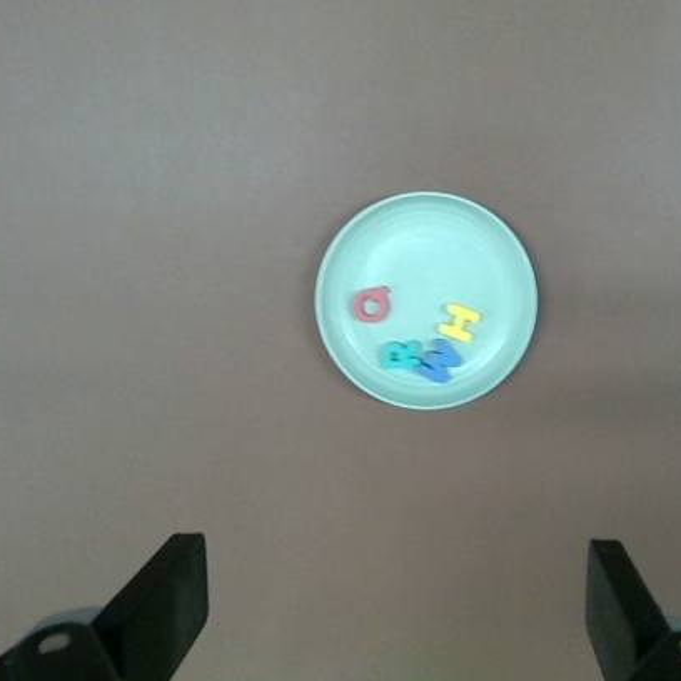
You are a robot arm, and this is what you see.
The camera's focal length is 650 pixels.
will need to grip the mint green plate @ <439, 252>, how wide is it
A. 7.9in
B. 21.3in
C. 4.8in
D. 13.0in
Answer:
A
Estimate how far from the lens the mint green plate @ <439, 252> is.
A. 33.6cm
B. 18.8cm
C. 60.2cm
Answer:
C
